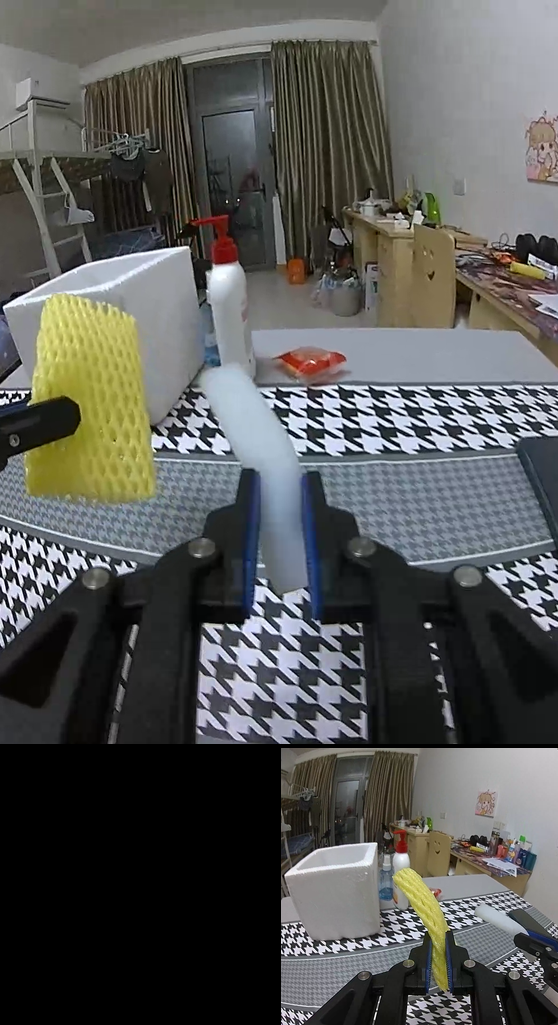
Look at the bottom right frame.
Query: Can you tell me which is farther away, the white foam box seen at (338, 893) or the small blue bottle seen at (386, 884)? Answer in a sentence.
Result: Ranking the white foam box seen at (338, 893) and the small blue bottle seen at (386, 884) by depth, the farther comes out as the small blue bottle.
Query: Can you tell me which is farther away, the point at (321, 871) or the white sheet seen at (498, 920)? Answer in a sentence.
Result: Ranking the point at (321, 871) and the white sheet seen at (498, 920) by depth, the farther comes out as the point at (321, 871).
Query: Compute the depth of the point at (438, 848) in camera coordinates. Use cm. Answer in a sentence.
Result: The estimated depth of the point at (438, 848) from the camera is 118.9 centimetres.
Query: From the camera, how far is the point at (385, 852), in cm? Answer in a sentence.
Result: From the lens, the point at (385, 852) is about 246.9 centimetres away.
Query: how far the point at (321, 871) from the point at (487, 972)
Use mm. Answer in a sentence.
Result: In the real scene, the point at (321, 871) and the point at (487, 972) are separated by 238 millimetres, point to point.
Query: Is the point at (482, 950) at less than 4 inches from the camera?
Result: Nope
